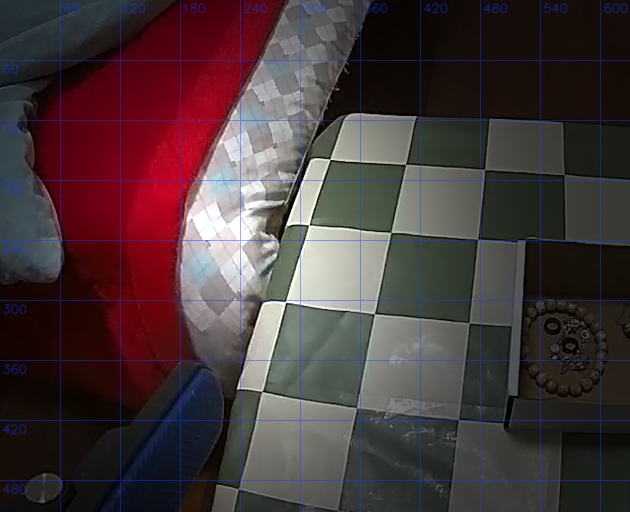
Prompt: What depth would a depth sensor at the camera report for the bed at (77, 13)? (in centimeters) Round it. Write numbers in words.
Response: Sixty-one centimetres

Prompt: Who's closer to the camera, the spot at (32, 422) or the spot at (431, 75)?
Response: The spot at (32, 422)

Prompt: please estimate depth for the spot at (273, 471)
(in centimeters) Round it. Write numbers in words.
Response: Forty-one centimetres

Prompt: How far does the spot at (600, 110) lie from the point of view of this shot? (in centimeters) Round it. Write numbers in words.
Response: One hundred eleven centimetres

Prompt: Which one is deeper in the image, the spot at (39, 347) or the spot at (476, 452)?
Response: The spot at (39, 347)

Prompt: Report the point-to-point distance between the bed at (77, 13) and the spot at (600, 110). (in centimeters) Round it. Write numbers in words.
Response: One hundred four centimetres

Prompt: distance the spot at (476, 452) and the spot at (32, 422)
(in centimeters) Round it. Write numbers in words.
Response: Ninety-two centimetres

